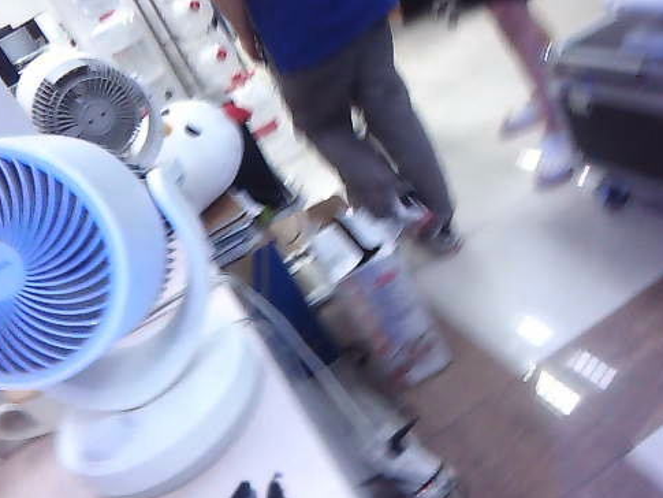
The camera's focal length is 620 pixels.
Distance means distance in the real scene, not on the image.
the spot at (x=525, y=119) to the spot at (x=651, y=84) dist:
109 centimeters.
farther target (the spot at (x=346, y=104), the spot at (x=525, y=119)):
The spot at (x=525, y=119).
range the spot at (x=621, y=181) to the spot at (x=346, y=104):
82 centimeters.
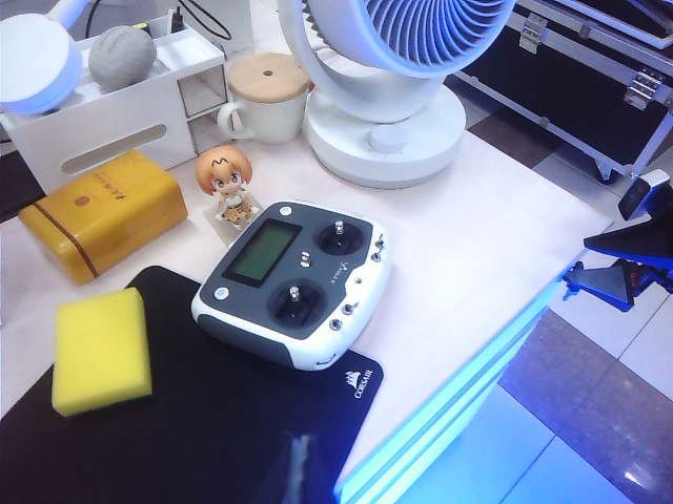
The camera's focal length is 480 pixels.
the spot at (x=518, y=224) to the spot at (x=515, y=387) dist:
83 centimeters.
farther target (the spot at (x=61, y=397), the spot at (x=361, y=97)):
The spot at (x=361, y=97).
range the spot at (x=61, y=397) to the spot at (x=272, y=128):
39 centimeters.
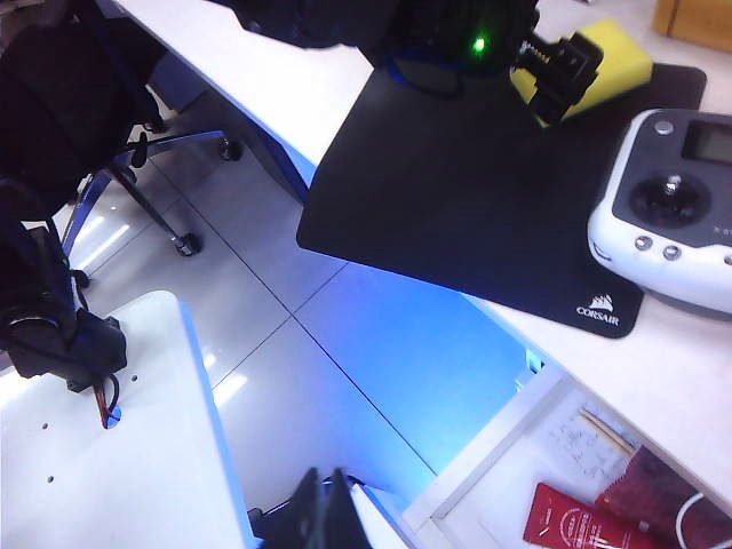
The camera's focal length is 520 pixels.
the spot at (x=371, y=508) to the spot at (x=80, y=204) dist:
156 centimeters.
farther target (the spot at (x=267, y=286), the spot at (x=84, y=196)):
The spot at (x=84, y=196).
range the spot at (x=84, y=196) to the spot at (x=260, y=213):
58 centimeters.
